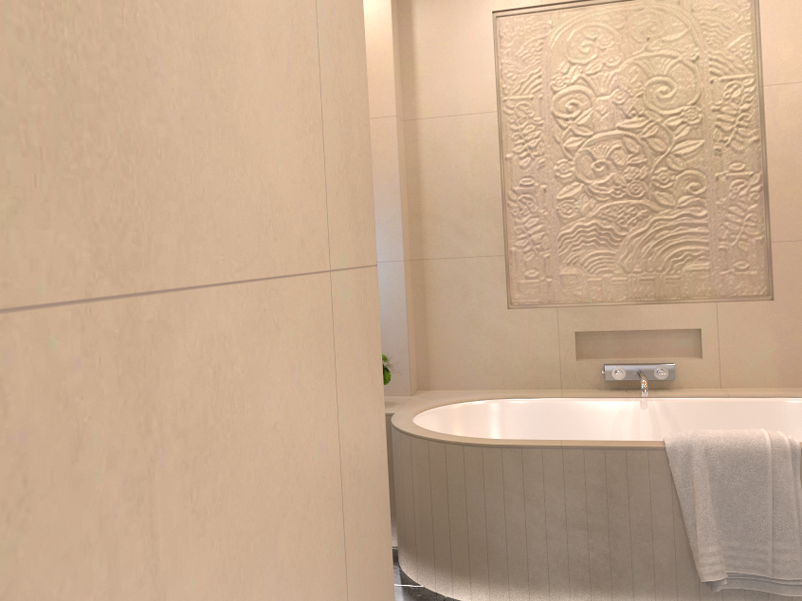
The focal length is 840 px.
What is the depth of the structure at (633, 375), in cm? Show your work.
Opposite edges: (604, 378), (675, 377)
True size ≈ 29.2 cm
Apparent size = √((675 - 604)² + (378 - 377)²) = 71 px
Distance from the camera = focal length · true size / apparent size = 840 · 29.2 / 71 = 345.5 cm
